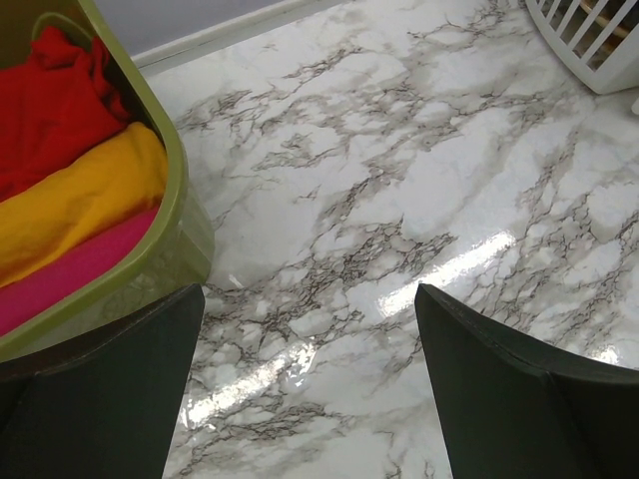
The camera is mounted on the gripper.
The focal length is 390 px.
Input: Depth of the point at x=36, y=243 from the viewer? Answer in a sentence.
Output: Measured from the camera, the point at x=36, y=243 is 11.7 in away.
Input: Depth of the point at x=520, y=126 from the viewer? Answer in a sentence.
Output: Measured from the camera, the point at x=520, y=126 is 16.9 in away.
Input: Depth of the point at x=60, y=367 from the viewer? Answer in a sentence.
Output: Measured from the camera, the point at x=60, y=367 is 2.9 in away.
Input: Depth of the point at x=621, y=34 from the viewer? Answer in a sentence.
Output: Measured from the camera, the point at x=621, y=34 is 14.9 in away.
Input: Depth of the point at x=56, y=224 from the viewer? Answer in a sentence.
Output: Measured from the camera, the point at x=56, y=224 is 11.7 in away.
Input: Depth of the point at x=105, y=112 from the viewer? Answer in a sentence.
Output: Measured from the camera, the point at x=105, y=112 is 12.1 in away.
